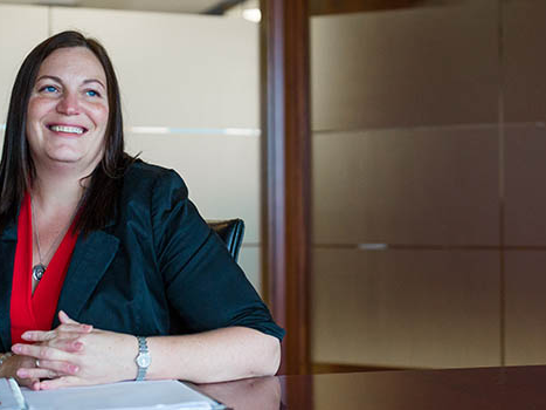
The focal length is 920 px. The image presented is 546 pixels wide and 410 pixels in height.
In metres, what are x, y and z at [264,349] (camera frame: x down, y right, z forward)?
(0.27, -0.02, 1.70)

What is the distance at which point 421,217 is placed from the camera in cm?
431

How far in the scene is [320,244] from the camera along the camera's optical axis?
450 centimetres

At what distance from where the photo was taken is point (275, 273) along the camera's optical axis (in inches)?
175

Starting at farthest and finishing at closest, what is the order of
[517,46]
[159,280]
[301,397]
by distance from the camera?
[517,46]
[159,280]
[301,397]

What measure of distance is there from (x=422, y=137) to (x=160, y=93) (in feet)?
4.05

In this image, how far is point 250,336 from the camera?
1.70 metres

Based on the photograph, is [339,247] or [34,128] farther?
[339,247]

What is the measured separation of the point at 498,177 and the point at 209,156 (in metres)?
1.33

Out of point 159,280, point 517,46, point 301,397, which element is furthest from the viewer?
point 517,46

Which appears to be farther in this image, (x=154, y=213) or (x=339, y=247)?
(x=339, y=247)

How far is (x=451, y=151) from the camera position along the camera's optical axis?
4.23m

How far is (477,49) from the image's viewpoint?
418cm

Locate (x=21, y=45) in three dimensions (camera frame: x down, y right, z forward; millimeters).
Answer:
(-721, -1136, 4127)

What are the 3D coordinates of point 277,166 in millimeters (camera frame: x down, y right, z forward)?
(-182, 22, 4405)

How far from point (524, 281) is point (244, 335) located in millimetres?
2691

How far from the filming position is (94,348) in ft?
4.94

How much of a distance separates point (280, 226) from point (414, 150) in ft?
2.39

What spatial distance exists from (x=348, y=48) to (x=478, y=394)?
3183 millimetres

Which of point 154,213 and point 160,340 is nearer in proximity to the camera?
point 160,340

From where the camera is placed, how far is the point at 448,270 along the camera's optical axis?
4269mm

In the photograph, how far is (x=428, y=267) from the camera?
4305 millimetres

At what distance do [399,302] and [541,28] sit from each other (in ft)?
4.56
